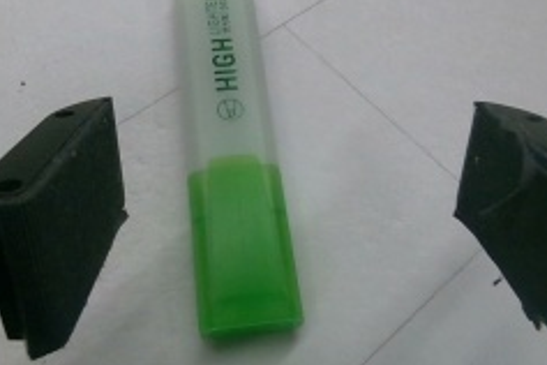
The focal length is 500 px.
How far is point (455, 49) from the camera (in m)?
0.164
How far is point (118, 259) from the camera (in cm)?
12.9
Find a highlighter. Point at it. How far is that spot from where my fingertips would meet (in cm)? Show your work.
Where the fingertips would meet: pixel (280, 158), depth ≈ 10.8 cm
Highlighter: pixel (236, 151), depth ≈ 13.1 cm
Forward = object depth − fingertip depth = 13.1 − 10.8 = 2.3 cm
Right of the fingertips ≈ -1.0 cm
Down from the fingertips ≈ -0.3 cm
Total distance = √(forward² + right² + down²) = √(2.3² + (-1.0)² + (-0.3)²) = 2.5 cm
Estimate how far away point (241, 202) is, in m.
0.124
